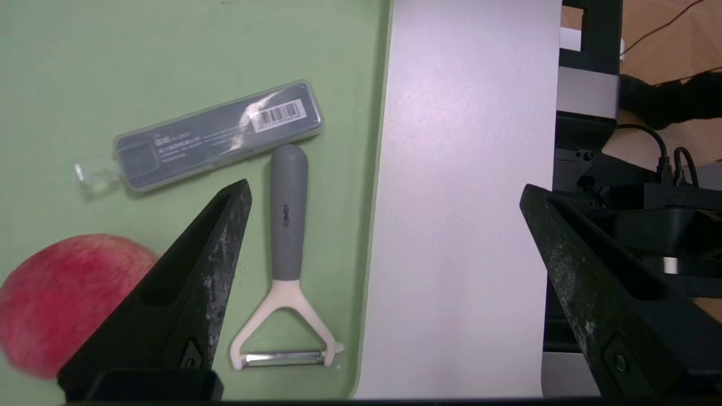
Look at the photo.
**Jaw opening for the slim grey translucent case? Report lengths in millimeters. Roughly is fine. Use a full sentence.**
The physical width of the slim grey translucent case comes out to 36 mm.

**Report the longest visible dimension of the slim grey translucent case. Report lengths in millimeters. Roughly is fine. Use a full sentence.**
The object referred to as the slim grey translucent case is roughly 126 mm long.

